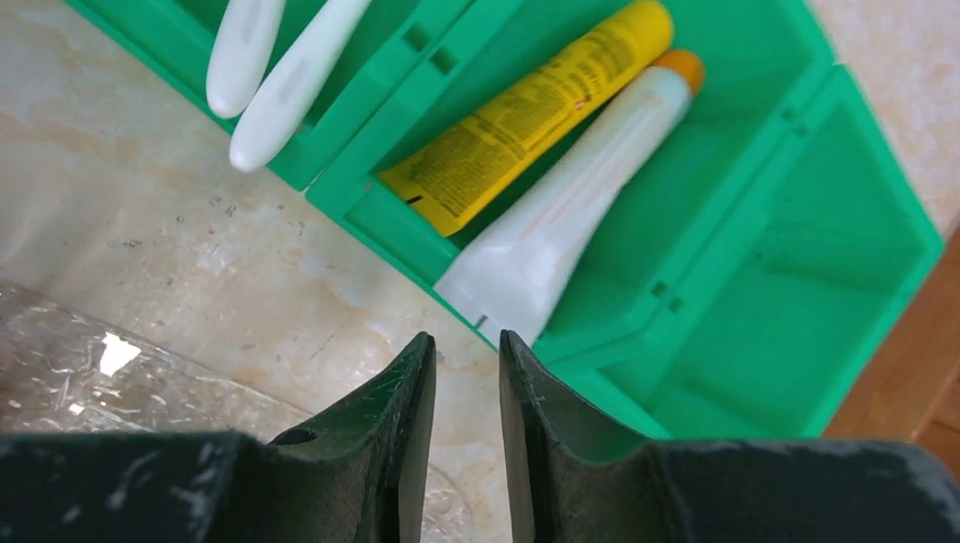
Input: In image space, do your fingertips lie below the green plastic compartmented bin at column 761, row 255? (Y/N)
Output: Y
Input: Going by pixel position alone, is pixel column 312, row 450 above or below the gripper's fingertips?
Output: below
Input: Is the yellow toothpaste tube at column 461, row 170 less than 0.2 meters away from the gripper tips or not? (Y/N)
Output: Y
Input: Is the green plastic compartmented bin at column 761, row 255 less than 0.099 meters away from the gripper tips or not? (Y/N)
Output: N
